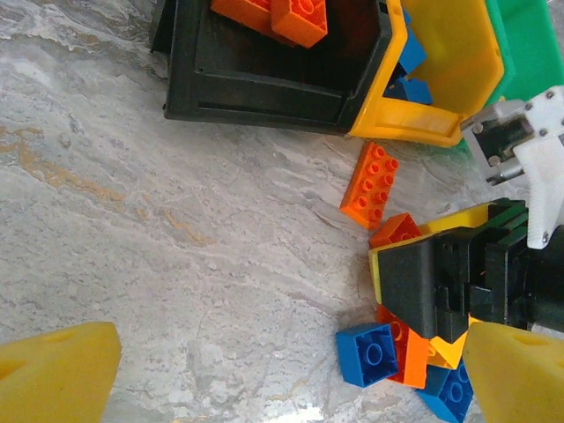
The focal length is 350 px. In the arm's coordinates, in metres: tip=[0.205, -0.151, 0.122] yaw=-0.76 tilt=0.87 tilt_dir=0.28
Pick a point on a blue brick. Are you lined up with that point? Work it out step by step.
Blue brick: at (370, 353)
Going straight down, the gripper lands at: (185, 325)
Error right in the image ≈ 0.116 m
Error up in the image ≈ -0.019 m
Image right, in the arm's axes = (cos(yaw), sin(yaw)) = (cos(-0.76), sin(-0.76)) = (0.725, -0.689)
Image up, in the arm's axes = (-sin(yaw), cos(yaw)) = (0.689, 0.725)
Move = error right × image right + error up × image up = 0.116 × (0.725, -0.689) + (-0.019) × (0.689, 0.725) = (0.071, -0.094) m
New position = tip + move = (0.205, -0.151) + (0.071, -0.094) = (0.276, -0.245) m
Distance to move = √(0.071² + (-0.094)²) = 0.118 m
Lined up (within 0.02 m)? 0.118 ≥ 0.02, so no
